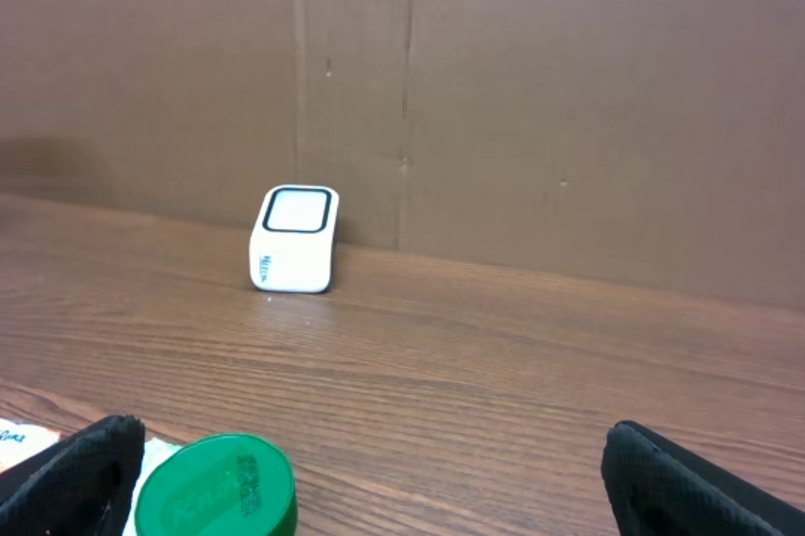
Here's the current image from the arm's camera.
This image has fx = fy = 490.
Query: Is the jar lid @ (221, 490) beyond where the jaws end up after a 34 millimetres advance along their pointing direction? Answer in JSON.
Result: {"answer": true}
Query: what's the in-plane offset to the jar lid @ (221, 490) from the tool tip's line
Report lengths in millimeters. No need to be exact. Answer in JSON. Positive means right and up.
Result: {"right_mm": -66, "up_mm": -103}
